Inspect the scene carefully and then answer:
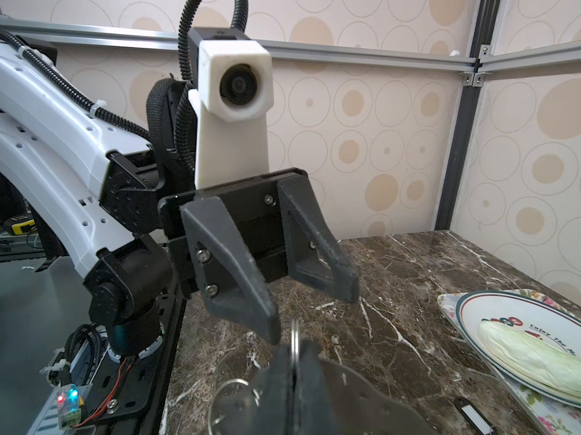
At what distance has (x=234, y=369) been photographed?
1.200ft

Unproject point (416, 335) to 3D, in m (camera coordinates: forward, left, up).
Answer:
(0.420, -0.199, -0.174)

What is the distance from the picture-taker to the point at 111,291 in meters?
0.302

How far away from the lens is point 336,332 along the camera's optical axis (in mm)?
424

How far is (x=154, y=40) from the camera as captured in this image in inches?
19.77

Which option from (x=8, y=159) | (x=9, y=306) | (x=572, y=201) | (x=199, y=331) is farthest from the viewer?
(x=572, y=201)

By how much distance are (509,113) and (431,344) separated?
1.833 ft

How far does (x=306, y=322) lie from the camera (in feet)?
1.450

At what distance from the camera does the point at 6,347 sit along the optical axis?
0.391m

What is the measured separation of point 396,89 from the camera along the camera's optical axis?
0.664 m

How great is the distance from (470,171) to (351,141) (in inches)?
14.05

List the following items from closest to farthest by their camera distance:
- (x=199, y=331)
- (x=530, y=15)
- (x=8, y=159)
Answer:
(x=8, y=159) < (x=199, y=331) < (x=530, y=15)

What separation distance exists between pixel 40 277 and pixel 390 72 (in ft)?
2.863

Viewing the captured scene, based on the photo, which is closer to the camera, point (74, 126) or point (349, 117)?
point (74, 126)

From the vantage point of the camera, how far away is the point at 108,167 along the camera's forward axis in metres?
0.247

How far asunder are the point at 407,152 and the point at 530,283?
1.284 ft

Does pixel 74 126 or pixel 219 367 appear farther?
pixel 219 367

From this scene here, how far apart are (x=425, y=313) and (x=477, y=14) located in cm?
69.1

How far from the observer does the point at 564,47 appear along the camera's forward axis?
1.565 feet

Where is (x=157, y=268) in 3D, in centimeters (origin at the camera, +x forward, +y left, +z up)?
(34.3, 16.8, -6.0)

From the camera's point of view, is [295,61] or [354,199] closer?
[295,61]

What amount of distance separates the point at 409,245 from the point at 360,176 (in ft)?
0.702

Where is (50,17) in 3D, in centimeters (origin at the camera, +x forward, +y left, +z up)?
(48.2, 44.0, 34.5)
